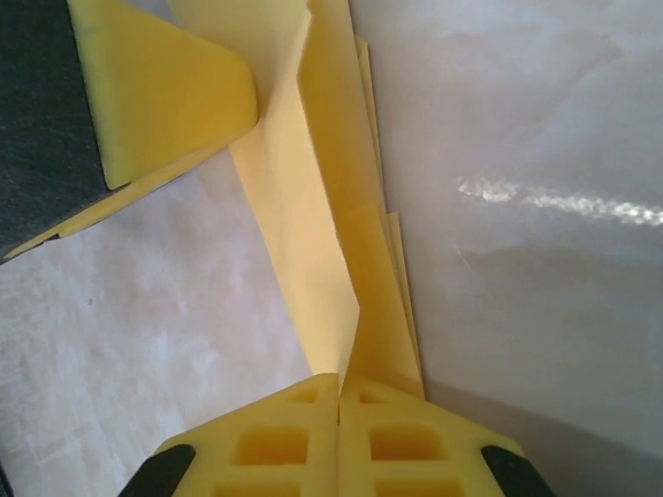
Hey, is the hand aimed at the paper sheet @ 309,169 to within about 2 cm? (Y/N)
N
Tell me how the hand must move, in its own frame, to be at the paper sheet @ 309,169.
0.7 cm to the left; 4.1 cm up; 2.3 cm forward
